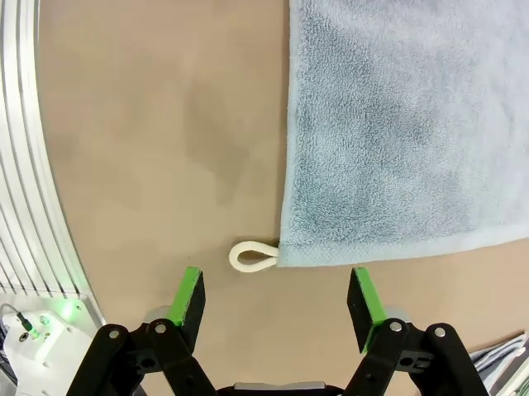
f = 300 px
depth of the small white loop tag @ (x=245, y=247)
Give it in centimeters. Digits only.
18.7
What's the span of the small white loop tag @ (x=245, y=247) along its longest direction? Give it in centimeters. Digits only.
3.1
